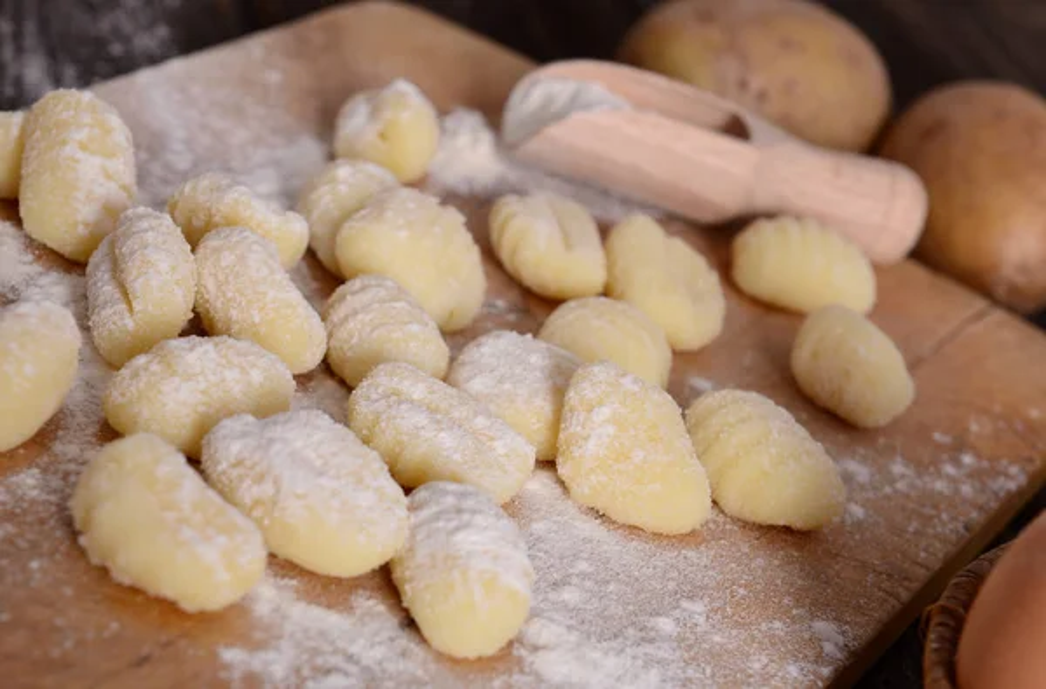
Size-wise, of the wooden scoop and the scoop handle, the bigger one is the wooden scoop.
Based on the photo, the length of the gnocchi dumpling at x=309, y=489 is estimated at 3 centimeters.
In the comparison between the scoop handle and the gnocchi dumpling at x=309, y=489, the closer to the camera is the gnocchi dumpling.
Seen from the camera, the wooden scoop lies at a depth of 39 centimeters.
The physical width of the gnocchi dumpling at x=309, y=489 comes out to 2 centimeters.
